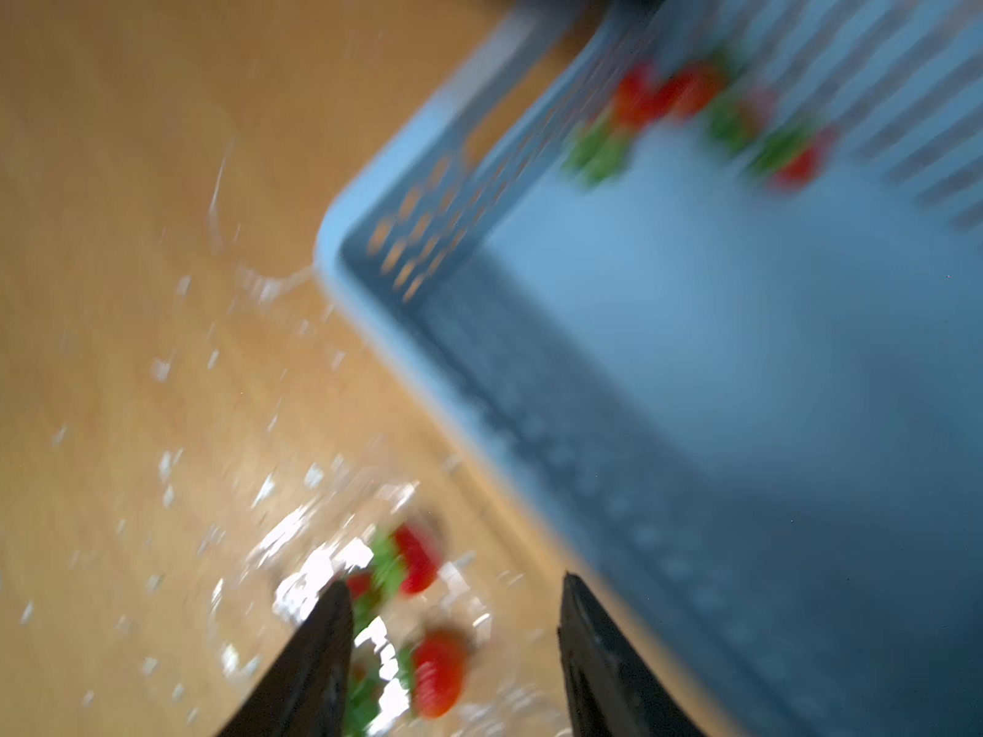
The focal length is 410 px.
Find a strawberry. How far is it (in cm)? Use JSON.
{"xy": [435, 658], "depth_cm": 17.7}
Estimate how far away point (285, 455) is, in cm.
21.3
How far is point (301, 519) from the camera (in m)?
0.21
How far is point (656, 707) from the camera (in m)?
0.06
